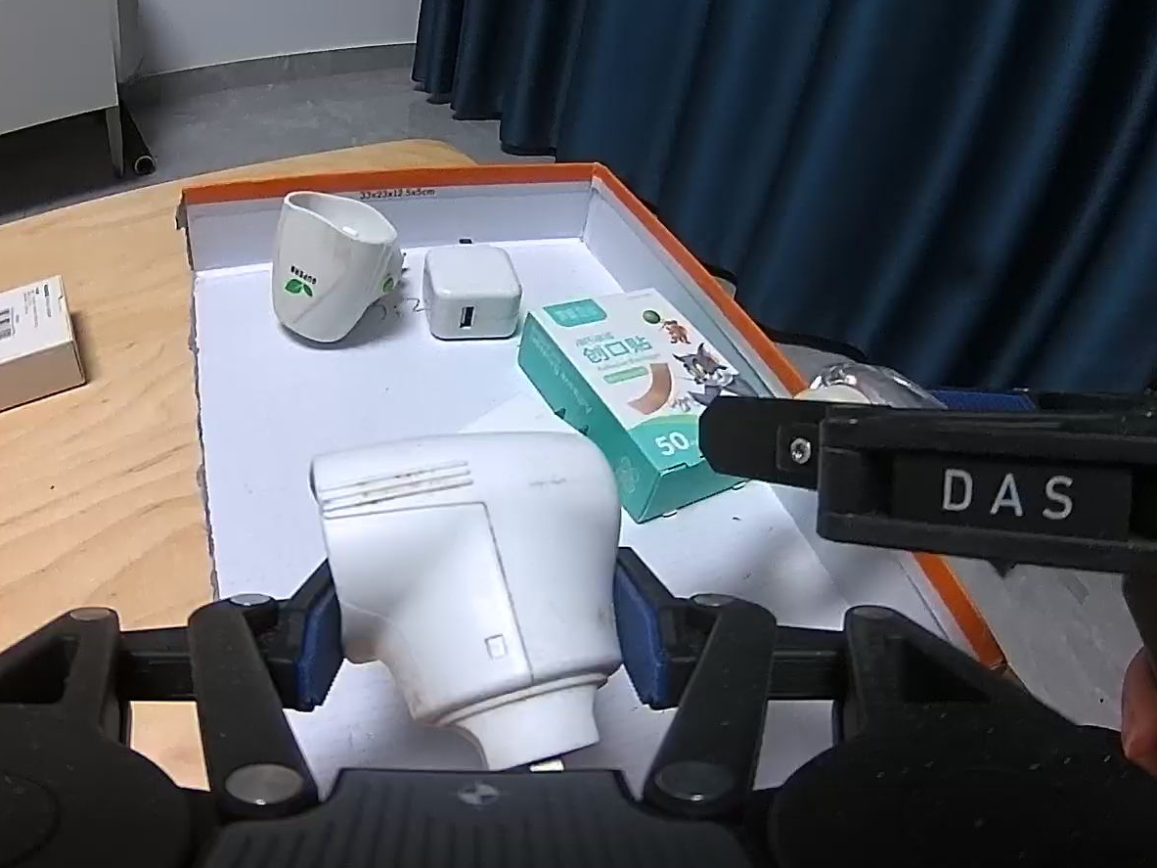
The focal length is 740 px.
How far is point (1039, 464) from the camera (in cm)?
7.5
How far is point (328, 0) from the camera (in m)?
1.502
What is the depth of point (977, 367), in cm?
83.2
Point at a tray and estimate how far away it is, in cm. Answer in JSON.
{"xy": [283, 399], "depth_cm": 29.7}
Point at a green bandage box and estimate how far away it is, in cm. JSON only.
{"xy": [625, 369], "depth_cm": 28.8}
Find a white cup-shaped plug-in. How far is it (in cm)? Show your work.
Position in the image: (473, 550)
Endpoints: (342, 621), (613, 580)
Apparent size = √((613 − 342)² + (621 − 580)²) = 274 px
Physical size ≈ 4.8 cm
Distance = focal length × physical size / apparent size = 740 × 4.8 / 274 = 13.0 cm
